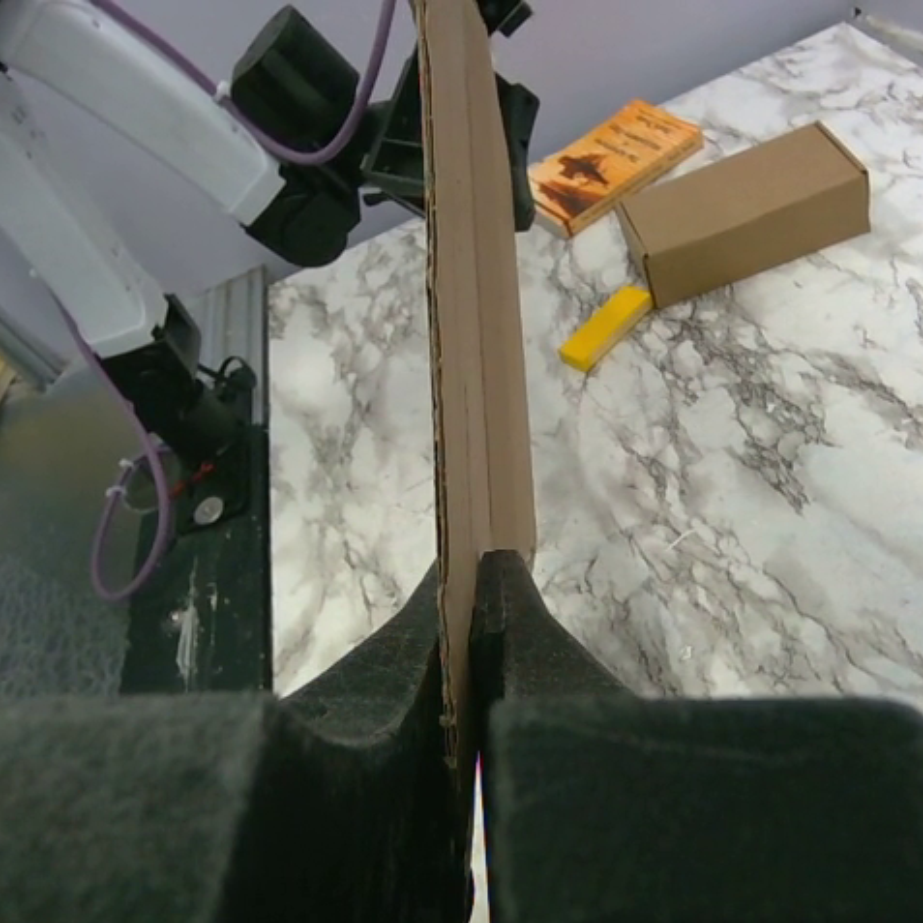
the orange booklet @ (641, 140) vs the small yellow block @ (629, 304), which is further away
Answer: the orange booklet
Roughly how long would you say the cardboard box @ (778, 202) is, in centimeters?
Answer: 18.5 cm
